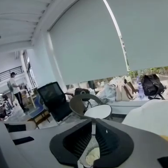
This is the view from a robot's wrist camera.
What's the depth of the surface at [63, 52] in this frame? ~62.8 inches.
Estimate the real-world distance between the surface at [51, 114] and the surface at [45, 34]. ~85.2 inches.
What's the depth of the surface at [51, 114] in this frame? ~38.0 inches.
